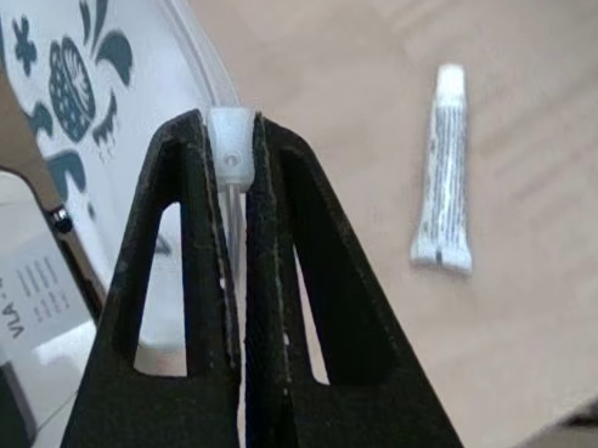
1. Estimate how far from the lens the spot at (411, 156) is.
Roughly 28.0 cm.
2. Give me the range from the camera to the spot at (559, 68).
Roughly 29.4 cm.
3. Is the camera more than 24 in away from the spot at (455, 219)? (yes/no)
No.
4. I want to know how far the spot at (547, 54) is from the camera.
Roughly 29.6 cm.
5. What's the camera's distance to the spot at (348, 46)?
Roughly 29.0 cm.
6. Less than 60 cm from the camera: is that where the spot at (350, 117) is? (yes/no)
Yes.
